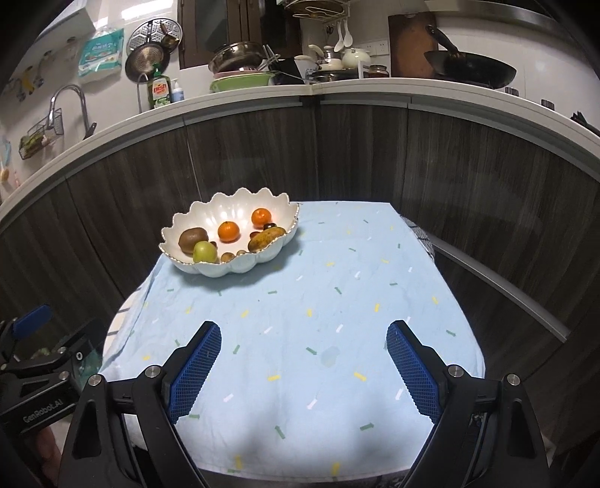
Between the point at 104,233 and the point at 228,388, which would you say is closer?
the point at 228,388

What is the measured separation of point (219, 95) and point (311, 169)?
44.0cm

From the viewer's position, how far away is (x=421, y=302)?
1.033ft

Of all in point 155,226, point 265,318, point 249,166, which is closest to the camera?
point 265,318

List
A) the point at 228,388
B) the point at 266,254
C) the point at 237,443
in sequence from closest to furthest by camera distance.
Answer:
the point at 237,443
the point at 228,388
the point at 266,254

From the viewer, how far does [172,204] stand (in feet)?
2.001

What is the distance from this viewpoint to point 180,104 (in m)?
0.456

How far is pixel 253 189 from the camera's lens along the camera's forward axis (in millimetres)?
747

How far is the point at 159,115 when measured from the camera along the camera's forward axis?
439 mm

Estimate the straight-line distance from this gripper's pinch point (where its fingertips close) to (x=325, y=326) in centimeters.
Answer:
18.6

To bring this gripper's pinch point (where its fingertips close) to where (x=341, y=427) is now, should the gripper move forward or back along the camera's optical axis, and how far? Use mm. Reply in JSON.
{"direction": "forward", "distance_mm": 62}

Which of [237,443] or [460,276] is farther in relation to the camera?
[460,276]

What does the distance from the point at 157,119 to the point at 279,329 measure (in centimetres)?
60.4

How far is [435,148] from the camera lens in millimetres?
426

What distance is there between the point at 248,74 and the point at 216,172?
514 mm

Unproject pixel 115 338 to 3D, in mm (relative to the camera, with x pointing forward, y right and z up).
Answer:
(278, -318, -133)

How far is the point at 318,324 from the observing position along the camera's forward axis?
0.309 meters

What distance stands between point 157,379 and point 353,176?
0.741 metres

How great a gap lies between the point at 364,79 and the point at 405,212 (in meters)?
0.385

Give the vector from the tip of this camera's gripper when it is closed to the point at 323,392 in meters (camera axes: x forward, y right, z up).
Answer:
(0.098, 0.021, -0.112)

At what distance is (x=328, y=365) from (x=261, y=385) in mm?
82

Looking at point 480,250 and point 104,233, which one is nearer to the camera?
point 480,250

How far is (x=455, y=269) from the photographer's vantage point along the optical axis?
1.665ft

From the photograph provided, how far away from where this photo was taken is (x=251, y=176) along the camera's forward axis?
28.36 inches

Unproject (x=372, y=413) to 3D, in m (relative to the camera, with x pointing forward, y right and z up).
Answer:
(0.199, 0.074, -0.164)

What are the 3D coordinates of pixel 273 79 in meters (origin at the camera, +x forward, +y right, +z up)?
(0.883, -0.146, 0.885)

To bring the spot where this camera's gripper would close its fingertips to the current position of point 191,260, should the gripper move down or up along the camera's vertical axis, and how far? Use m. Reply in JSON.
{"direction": "up", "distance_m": 0.034}
